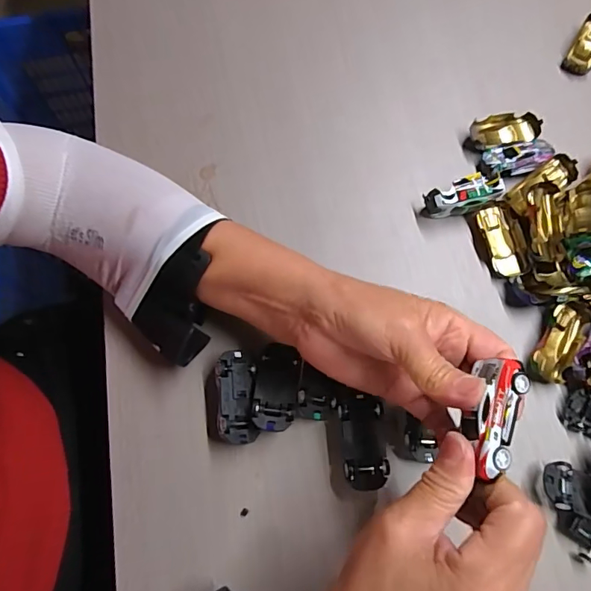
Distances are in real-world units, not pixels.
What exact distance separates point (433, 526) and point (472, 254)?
22.8cm

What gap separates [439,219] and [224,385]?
0.23 metres

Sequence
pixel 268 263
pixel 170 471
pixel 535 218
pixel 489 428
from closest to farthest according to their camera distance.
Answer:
pixel 489 428 → pixel 268 263 → pixel 170 471 → pixel 535 218

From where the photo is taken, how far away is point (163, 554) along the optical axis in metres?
0.31

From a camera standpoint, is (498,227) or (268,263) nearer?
(268,263)

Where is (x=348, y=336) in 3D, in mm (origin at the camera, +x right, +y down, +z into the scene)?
(30, 23, 258)

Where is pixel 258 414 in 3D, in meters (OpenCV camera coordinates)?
(-0.026, 0.082, 0.313)

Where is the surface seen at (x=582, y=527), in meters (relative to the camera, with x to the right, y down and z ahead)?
(0.193, 0.156, 0.304)

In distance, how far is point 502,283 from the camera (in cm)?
37.3

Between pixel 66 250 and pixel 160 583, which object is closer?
pixel 160 583

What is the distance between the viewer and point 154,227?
0.30 meters

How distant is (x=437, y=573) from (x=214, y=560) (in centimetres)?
16.3

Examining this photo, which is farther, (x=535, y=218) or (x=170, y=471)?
(x=535, y=218)

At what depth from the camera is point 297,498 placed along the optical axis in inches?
12.58

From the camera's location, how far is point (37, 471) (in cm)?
37.9

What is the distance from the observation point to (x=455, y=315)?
0.879ft

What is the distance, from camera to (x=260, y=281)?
0.955 feet

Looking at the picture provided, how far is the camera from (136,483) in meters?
0.32

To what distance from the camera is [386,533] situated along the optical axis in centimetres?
21.9

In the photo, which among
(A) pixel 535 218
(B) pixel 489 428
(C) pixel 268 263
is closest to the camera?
(B) pixel 489 428

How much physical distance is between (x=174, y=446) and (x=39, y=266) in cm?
67.4

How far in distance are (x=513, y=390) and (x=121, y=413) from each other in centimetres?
26.5

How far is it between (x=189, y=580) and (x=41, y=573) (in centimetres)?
13.8
